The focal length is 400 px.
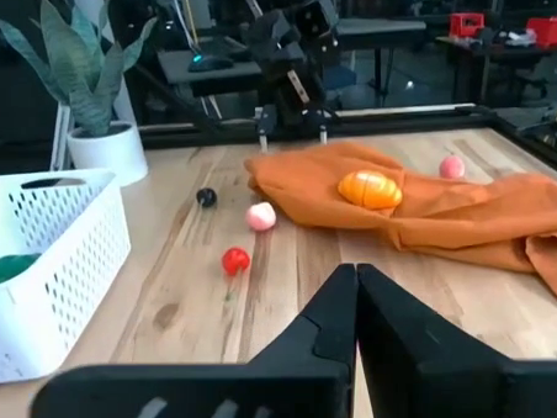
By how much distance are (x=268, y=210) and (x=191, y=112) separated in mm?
384

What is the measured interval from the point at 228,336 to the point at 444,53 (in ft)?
12.138

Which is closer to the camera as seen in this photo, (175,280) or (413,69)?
(175,280)

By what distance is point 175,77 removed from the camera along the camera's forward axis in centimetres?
113.9

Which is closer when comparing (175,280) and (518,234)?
(518,234)

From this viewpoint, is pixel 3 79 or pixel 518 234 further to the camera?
pixel 3 79

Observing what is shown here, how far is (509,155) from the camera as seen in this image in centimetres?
58.4

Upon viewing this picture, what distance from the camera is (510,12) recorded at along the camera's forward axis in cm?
290.2

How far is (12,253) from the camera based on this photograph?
1.440ft

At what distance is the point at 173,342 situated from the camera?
0.317 metres

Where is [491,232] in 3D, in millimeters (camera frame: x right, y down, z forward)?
(192, 21, 345)

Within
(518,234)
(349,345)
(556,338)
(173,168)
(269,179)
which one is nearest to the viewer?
(349,345)

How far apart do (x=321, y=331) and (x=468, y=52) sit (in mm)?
3190

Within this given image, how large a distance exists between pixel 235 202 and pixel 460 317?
31.4cm

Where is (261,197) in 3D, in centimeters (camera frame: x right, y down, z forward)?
(-2.0, -1.4, 52.3)

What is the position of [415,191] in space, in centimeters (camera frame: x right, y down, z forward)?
(16.5, -2.1, 46.8)

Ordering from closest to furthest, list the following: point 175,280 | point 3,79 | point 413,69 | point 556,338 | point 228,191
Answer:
1. point 556,338
2. point 175,280
3. point 228,191
4. point 3,79
5. point 413,69

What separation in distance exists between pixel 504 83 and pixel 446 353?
495.1cm

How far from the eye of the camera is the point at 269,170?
1.649ft

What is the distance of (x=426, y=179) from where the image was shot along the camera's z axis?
0.503 meters

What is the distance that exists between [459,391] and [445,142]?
68.5 cm

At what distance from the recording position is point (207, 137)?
0.761 metres

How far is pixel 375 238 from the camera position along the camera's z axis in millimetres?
413
